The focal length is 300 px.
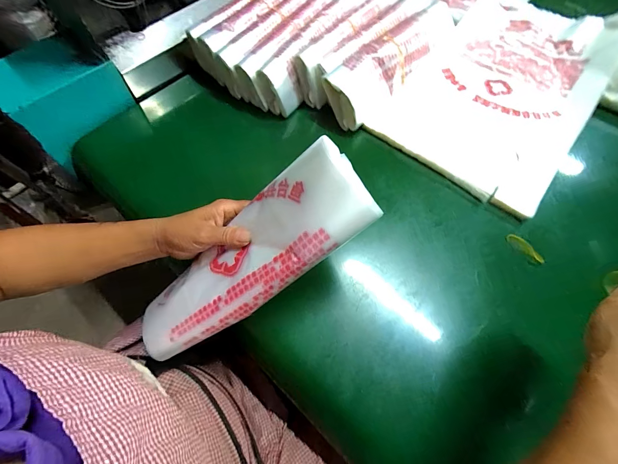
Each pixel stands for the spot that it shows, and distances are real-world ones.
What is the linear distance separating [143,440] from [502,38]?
2.754 ft

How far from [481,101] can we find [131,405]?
0.660 metres

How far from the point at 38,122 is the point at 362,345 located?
0.575 meters

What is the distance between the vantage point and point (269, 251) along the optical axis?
30.4 cm

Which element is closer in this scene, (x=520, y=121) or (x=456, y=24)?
(x=520, y=121)

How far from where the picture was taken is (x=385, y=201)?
18.48 inches

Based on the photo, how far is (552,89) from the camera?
21.64 inches

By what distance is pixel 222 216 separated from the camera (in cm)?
33.5

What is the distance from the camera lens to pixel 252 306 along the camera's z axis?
1.022 feet

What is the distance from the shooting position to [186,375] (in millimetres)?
382

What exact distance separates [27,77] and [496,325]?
2.493 feet

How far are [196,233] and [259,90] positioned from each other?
319mm

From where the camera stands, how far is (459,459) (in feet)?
1.055

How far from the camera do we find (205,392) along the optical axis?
37.6 cm

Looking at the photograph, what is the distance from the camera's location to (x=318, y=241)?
0.920 ft

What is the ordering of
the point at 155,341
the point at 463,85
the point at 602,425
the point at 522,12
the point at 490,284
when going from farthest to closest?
the point at 522,12 → the point at 463,85 → the point at 490,284 → the point at 155,341 → the point at 602,425

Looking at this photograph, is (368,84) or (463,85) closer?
(368,84)

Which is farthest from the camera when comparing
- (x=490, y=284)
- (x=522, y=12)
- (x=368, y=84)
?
(x=522, y=12)

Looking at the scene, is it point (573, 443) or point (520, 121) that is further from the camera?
point (520, 121)

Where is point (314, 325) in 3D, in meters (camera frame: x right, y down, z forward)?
(0.007, 0.119, 0.384)

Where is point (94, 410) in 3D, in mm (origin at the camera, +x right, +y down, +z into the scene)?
(-148, 123, 209)

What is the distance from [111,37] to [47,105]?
0.496 feet

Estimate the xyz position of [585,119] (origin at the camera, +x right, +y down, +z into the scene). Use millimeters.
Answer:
(469, -191, 514)
